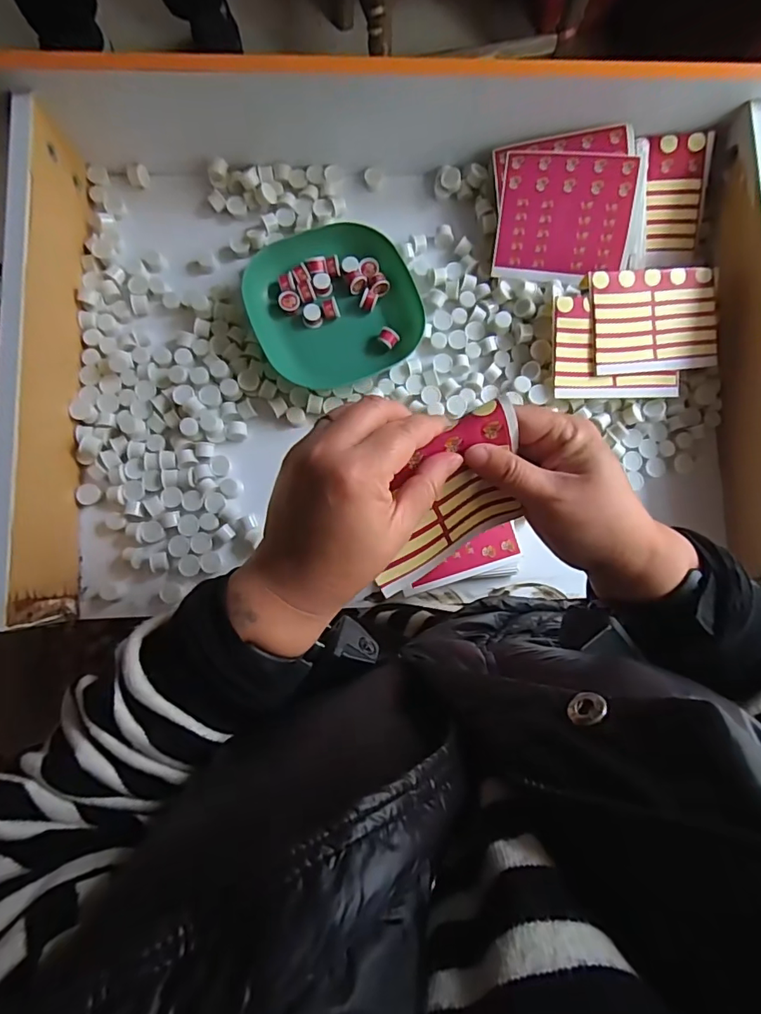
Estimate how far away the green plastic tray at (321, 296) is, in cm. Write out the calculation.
Edge pixels: (255, 339), (408, 271)
True span ≈ 14.2 cm
Span in pixels = √((408 − 255)² + (339 − 271)²) = 167 px
Focal length ≈ 500 px
Depth = focal length × true span ÷ span in pixels = 500 × 14.2 ÷ 167 = 42.5 cm
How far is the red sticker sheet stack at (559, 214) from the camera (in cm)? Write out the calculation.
Edge pixels: (573, 131), (573, 283)
True span ≈ 13.0 cm
Span in pixels = 283 − 131 = 152 px
Depth = focal length × true span ÷ span in pixels = 500 × 13.0 ÷ 152 = 42.8 cm
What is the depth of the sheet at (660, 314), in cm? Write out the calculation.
Edge pixels: (592, 321), (717, 321)
True span ≈ 10.6 cm
Span in pixels = 717 − 592 = 125 px
Depth = focal length × true span ÷ span in pixels = 500 × 10.6 ÷ 125 = 42.4 cm
